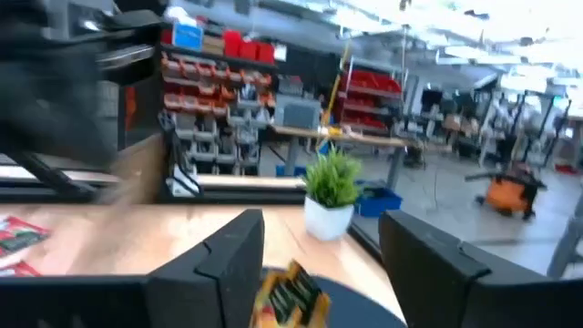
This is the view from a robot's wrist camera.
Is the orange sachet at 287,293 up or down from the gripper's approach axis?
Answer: down
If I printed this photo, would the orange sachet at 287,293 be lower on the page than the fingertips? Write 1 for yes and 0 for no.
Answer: 1
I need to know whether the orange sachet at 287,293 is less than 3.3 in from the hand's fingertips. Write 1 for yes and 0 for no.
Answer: 0
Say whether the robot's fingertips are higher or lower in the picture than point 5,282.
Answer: higher
